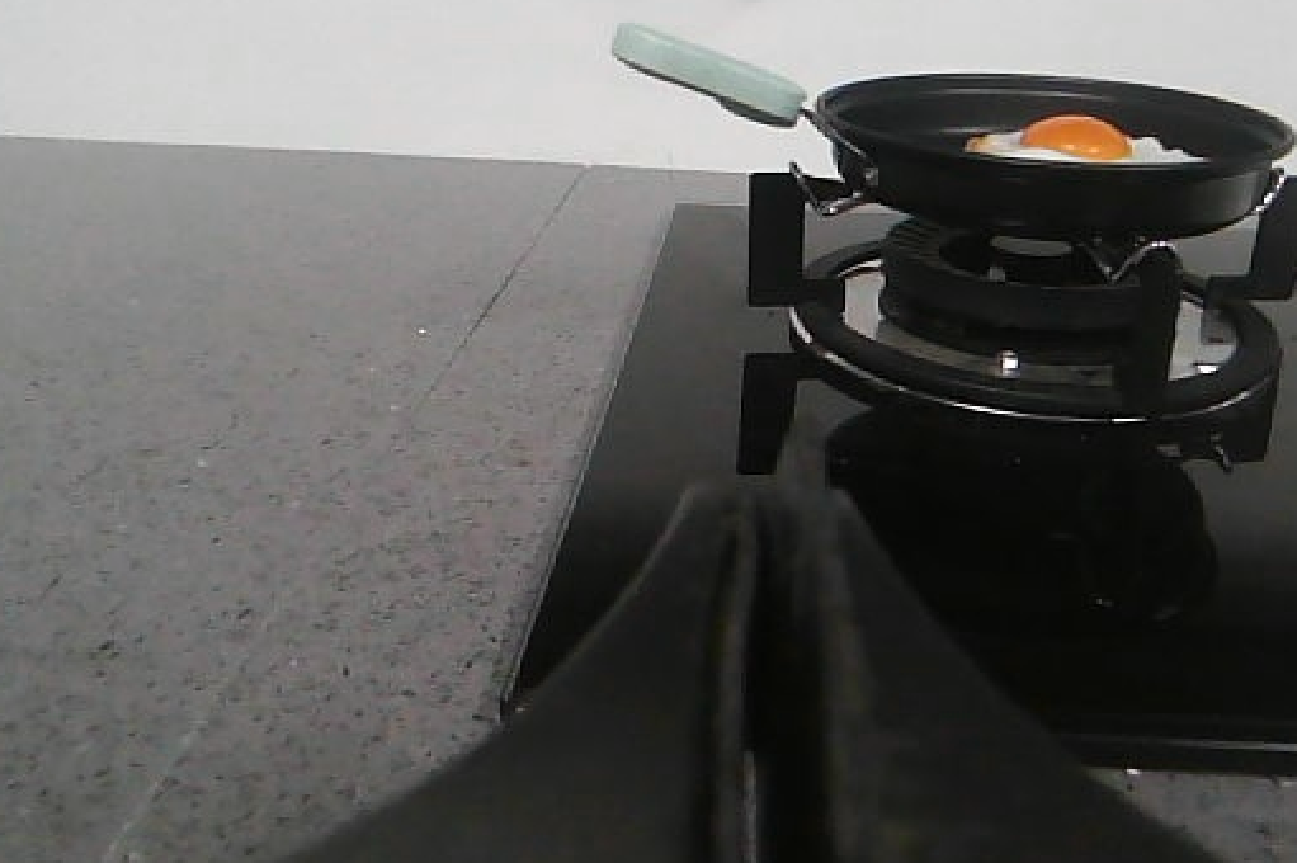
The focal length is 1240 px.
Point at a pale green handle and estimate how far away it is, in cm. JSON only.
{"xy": [752, 92], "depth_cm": 38.8}
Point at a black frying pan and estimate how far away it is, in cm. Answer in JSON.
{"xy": [1209, 194], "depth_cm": 38.0}
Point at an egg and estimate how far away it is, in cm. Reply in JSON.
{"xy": [1062, 138], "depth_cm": 45.7}
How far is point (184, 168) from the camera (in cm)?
67.9
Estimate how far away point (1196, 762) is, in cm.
25.1
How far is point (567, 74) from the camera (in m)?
0.72
